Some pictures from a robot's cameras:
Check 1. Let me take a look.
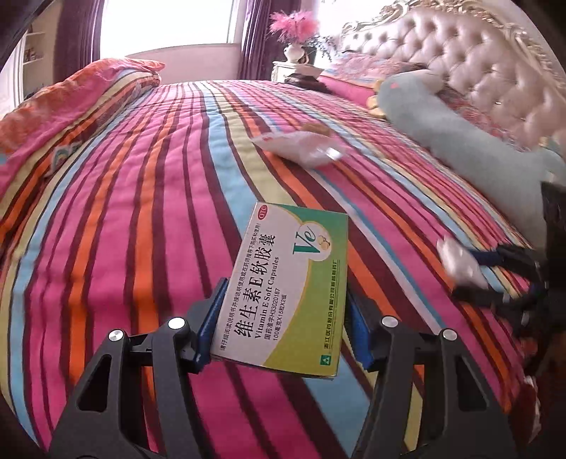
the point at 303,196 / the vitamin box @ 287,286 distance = 160 mm.
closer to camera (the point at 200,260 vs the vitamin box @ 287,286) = The vitamin box @ 287,286.
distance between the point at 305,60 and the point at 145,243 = 2173 mm.
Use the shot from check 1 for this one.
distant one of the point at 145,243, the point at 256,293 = The point at 145,243.
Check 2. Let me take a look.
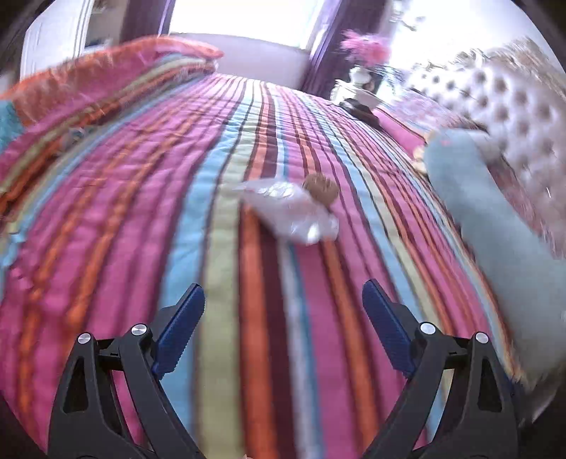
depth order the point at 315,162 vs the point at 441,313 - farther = The point at 315,162.
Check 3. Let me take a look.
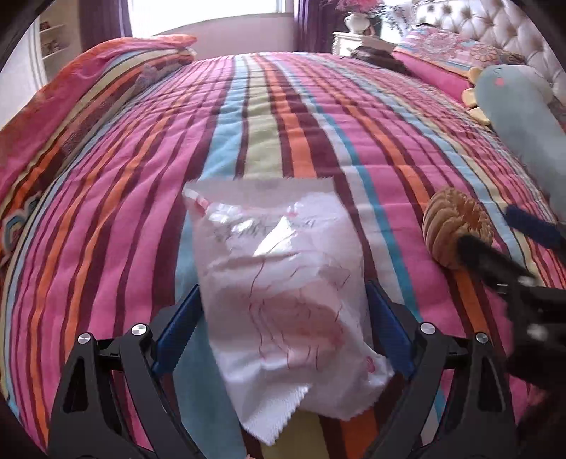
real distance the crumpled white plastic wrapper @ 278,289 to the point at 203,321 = 51 mm.
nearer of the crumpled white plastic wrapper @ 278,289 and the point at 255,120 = The crumpled white plastic wrapper @ 278,289.
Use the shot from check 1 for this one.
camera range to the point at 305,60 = 1575 mm.
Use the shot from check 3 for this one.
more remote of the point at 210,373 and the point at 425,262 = The point at 425,262.
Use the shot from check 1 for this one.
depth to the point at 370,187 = 279 mm.
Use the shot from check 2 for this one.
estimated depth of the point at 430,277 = 282 mm.
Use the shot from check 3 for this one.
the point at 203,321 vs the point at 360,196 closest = The point at 203,321.
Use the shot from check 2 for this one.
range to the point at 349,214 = 326 mm.
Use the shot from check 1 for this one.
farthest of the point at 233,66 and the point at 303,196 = The point at 233,66.
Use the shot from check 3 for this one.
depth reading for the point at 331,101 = 275 mm.
